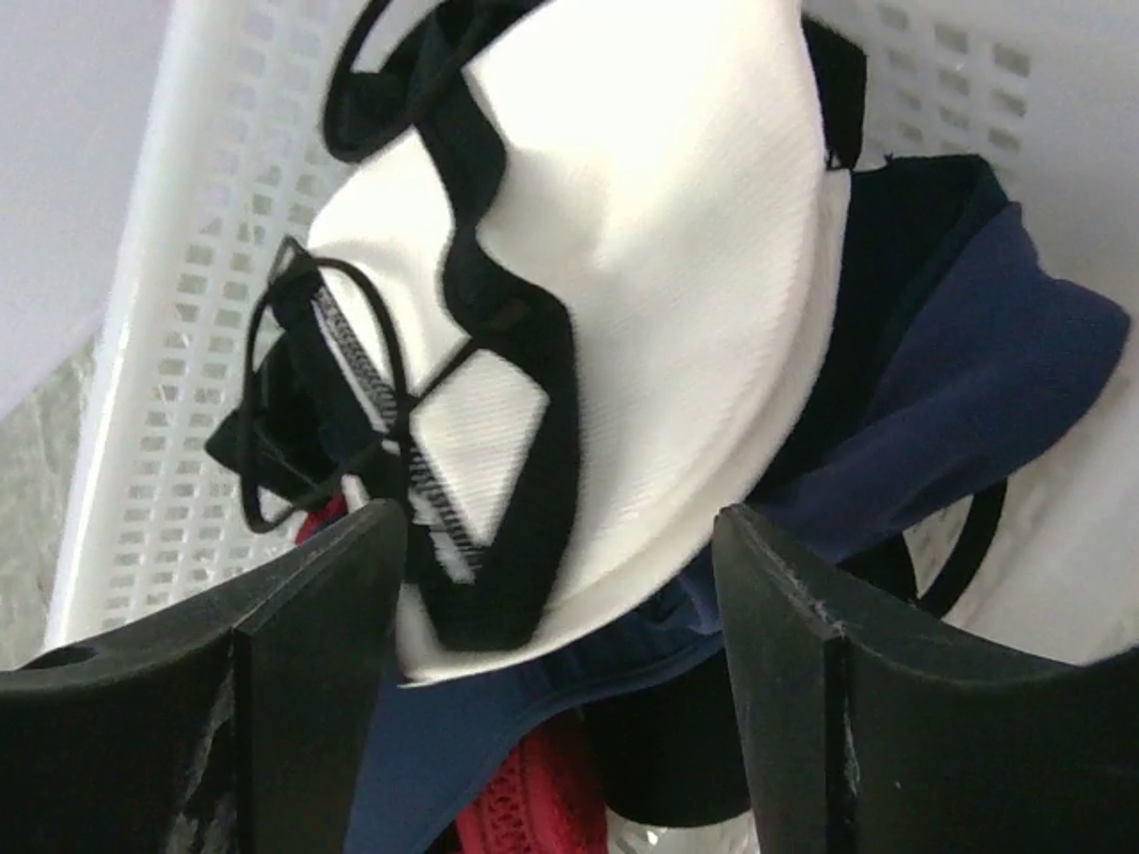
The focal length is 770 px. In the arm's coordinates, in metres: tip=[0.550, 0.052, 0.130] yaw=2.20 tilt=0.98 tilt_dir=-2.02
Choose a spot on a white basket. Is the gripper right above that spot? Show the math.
White basket: pixel (1138, 105)
Where the gripper would land: (590, 513)
Error right in the image ≈ 0.090 m
Error up in the image ≈ 0.066 m
Image right, in the arm's axes = (cos(yaw), sin(yaw)) = (cos(2.20), sin(2.20)) = (-0.589, 0.808)
Image up, in the arm's axes = (-sin(yaw), cos(yaw)) = (-0.808, -0.589)
Move = error right × image right + error up × image up = 0.090 × (-0.589, 0.808) + 0.066 × (-0.808, -0.589) = (-0.106, 0.034) m
Goal = tip + move = (0.550, 0.052) + (-0.106, 0.034) = (0.444, 0.086) m
Length of the move = √((-0.106)² + 0.034²) = 0.111 m
Lined up (within 0.02 m)? 0.111 ≥ 0.02, so no
